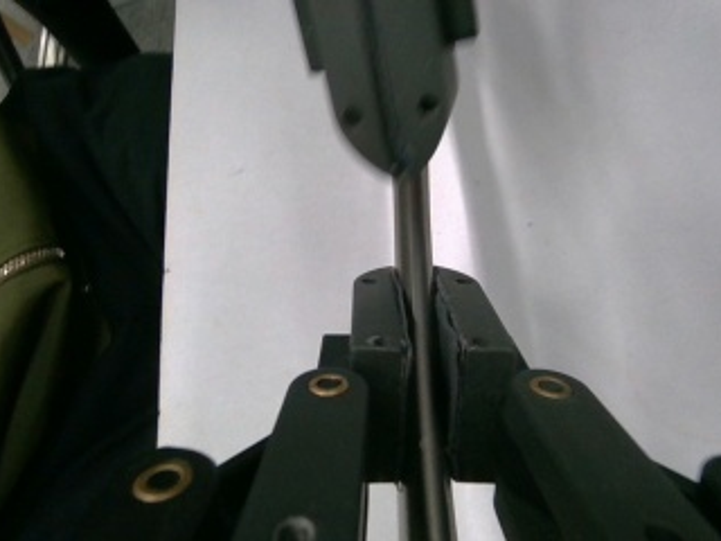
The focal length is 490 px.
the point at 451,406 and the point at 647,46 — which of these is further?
the point at 647,46

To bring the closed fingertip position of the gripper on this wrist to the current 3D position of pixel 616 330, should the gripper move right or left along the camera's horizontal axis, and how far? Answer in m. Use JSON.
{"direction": "right", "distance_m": 0.062}

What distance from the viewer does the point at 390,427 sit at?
0.250ft

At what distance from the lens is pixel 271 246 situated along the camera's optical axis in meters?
0.171

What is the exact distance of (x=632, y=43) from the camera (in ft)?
0.522

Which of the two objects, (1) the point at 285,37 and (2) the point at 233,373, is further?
(1) the point at 285,37

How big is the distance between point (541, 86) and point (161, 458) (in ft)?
0.517

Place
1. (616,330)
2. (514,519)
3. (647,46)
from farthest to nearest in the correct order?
(647,46), (616,330), (514,519)

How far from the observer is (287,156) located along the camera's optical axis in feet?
0.592

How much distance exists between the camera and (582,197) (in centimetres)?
14.9

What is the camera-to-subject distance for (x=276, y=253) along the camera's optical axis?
0.559 feet

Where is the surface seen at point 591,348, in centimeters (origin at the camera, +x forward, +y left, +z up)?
(13.6, -6.5, -2.2)

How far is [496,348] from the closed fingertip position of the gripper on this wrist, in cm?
4.1

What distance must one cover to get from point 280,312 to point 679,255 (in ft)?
0.397

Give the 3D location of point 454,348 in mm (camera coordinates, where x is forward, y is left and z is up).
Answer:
(78, -15, -12)

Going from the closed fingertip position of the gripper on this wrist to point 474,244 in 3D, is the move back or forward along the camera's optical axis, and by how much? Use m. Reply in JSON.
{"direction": "forward", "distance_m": 0.041}

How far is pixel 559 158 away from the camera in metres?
0.154

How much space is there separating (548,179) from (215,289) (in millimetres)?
117

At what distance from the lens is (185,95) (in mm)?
202

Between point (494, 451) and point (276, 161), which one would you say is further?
point (276, 161)

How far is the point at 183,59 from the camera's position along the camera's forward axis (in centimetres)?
20.8

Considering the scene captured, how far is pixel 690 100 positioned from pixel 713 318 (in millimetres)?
68

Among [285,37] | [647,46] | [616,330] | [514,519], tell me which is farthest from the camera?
[285,37]

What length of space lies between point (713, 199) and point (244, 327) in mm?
148

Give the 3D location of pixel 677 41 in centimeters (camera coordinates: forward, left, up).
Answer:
(15.5, -10.1, 7.3)

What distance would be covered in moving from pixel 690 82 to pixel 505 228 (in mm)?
73

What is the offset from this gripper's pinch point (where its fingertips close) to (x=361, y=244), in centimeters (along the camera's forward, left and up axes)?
(5.1, 0.9, 1.5)
